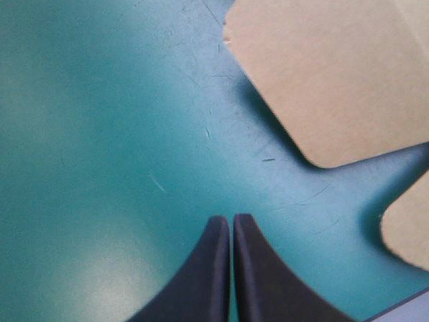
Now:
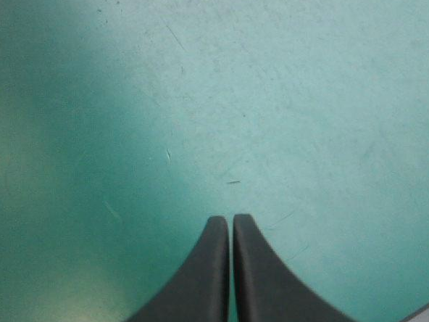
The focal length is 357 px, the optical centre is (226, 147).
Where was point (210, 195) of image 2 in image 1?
[246, 171]
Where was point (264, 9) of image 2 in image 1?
out of view
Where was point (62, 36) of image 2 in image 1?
[103, 13]
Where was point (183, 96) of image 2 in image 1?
[221, 75]
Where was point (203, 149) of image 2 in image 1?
[240, 127]
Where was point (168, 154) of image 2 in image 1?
[207, 132]
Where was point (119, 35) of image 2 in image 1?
[158, 11]
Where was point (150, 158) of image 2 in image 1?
[190, 135]
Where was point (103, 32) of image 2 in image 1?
[141, 8]
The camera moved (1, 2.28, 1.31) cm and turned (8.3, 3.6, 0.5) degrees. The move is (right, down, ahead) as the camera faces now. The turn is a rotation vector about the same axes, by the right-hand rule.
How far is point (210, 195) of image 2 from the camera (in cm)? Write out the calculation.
Match in image 1: (246, 171)
Lens distortion: small
Without the rotation = (246, 171) rotated by (-8.3, -3.6, -0.5) degrees = (224, 224)
Disparity in y = 224 − 195 = 29 px
Pixels from centre = 224 − 147 = 77 px
Depth = (focal length × move down − pixels from centre × move ahead) ÷ disparity = (357 × 2.28 − 77 × 1.31) ÷ 29 = (813.96 − 100.87) ÷ 29 = 713.09 ÷ 29 = 24.6 cm
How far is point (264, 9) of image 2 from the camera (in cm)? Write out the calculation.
Match in image 1: out of view, so can't triangulate
Depth by eye ≈ 29.0 cm
